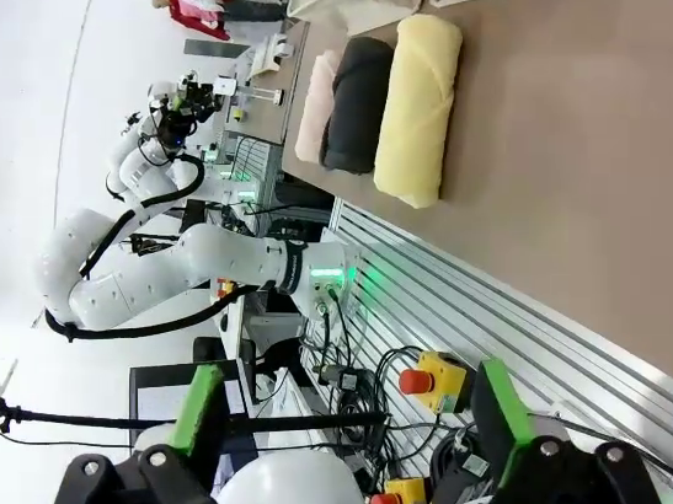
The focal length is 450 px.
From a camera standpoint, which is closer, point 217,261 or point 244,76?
point 217,261

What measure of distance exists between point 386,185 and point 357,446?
612 mm

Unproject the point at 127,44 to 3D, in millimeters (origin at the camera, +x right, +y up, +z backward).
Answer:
(-1919, 1895, -3496)

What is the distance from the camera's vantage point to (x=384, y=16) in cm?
64.8

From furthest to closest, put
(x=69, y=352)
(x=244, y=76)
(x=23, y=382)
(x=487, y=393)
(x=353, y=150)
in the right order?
(x=69, y=352), (x=23, y=382), (x=244, y=76), (x=353, y=150), (x=487, y=393)

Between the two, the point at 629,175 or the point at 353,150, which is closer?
the point at 629,175

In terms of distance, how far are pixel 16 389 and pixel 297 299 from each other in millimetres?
3206

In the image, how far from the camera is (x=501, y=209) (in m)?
0.424

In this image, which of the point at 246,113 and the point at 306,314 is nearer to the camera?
the point at 306,314

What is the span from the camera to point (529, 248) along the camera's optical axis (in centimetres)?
38.6

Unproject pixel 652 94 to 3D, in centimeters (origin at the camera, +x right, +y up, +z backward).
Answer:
(24.1, 12.4, -26.9)

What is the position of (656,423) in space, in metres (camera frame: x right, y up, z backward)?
(0.330, -0.176, -0.356)

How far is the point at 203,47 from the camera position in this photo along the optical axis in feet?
6.761

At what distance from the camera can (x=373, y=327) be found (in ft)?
3.035

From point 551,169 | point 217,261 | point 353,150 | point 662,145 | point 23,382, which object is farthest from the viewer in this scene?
point 23,382

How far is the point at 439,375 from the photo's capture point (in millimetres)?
629

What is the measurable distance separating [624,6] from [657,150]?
5.36 inches

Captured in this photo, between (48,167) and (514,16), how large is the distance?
13.657 feet

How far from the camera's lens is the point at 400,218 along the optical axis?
0.598 meters

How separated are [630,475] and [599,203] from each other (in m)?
0.297

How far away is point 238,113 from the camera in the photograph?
8.958 feet

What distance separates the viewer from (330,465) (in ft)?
0.957

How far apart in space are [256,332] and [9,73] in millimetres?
3390
